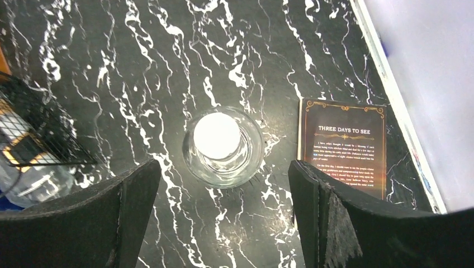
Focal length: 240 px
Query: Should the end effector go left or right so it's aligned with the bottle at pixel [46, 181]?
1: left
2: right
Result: 1
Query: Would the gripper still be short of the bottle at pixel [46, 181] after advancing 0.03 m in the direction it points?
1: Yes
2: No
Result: 1
